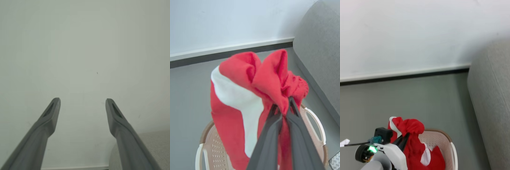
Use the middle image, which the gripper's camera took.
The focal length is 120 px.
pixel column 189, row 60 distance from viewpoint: 578 millimeters
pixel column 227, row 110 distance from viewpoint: 121 millimeters
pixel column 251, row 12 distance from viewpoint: 493 millimeters
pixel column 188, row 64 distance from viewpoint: 596 millimeters
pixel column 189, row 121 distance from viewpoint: 477 millimeters
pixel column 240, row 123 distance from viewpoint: 121 millimeters
